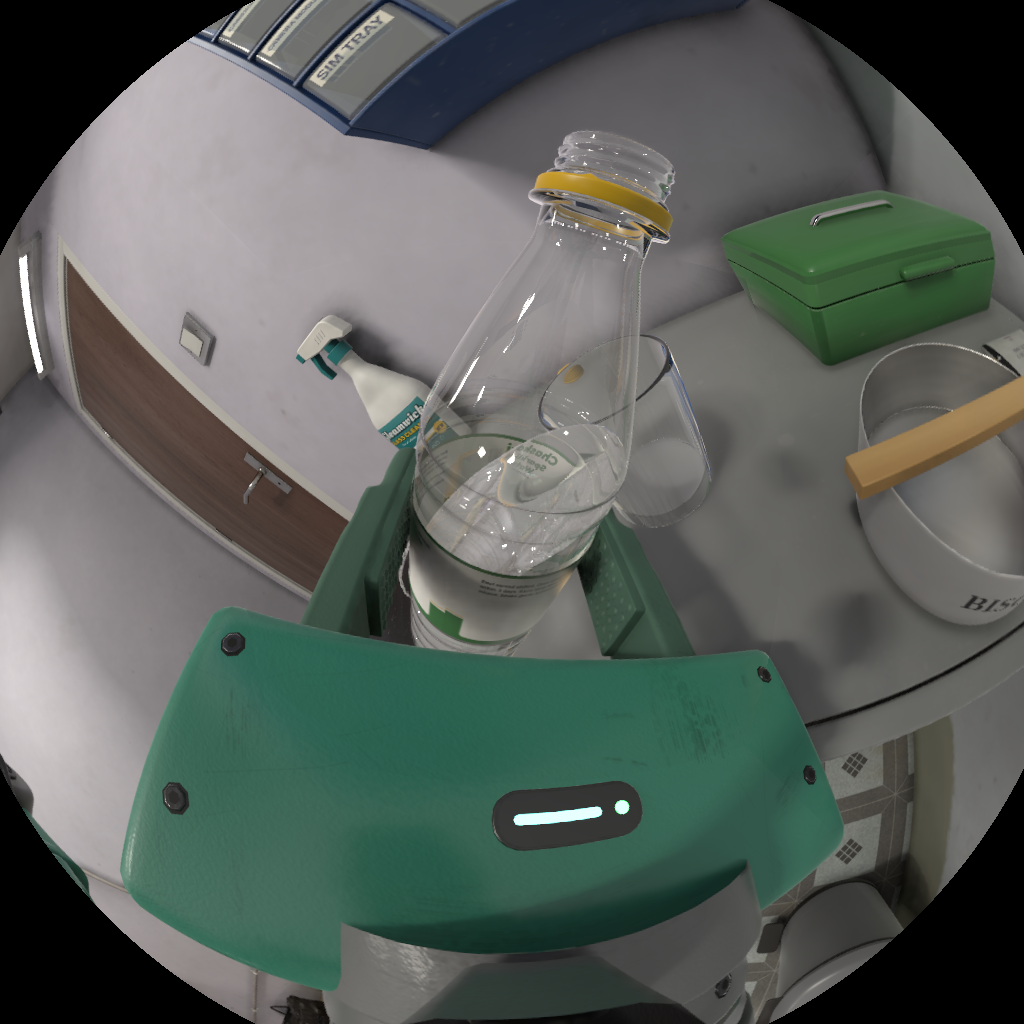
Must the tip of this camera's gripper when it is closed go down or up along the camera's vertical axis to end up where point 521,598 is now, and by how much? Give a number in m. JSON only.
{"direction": "down", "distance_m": 0.040}

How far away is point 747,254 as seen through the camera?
0.182 m

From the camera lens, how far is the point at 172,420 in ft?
1.919

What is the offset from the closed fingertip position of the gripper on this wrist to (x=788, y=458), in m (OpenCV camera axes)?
(0.173, -0.018, 0.014)

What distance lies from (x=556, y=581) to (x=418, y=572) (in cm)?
4.6

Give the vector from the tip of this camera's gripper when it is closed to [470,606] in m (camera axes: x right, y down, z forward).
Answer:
(-0.007, 0.043, -0.042)

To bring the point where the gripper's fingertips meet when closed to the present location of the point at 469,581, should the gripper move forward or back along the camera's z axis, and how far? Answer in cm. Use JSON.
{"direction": "back", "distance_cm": 5.1}

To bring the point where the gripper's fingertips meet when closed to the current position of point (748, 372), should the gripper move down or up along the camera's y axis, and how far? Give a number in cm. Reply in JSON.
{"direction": "up", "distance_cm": 9.7}

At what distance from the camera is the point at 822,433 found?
0.487 feet

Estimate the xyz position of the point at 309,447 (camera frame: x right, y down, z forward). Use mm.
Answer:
(-396, -126, 588)

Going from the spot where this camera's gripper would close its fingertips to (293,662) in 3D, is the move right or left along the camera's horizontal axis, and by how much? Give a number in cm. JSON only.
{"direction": "left", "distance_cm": 2.3}

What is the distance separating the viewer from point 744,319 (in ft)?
0.817

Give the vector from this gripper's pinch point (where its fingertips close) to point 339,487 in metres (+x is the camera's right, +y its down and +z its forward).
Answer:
(-0.363, -0.038, 0.529)

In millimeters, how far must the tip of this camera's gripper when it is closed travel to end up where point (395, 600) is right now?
226

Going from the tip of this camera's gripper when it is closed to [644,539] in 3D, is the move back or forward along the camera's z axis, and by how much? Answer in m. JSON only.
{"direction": "forward", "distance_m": 0.058}

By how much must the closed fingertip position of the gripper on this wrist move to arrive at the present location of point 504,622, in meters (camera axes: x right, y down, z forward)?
(0.004, 0.051, -0.035)

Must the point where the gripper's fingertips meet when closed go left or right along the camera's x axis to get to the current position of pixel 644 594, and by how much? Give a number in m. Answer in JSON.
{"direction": "right", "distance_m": 0.041}

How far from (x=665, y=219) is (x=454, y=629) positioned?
13.2 cm

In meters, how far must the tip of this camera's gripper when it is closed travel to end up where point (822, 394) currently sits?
0.228

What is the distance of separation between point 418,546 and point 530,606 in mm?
40
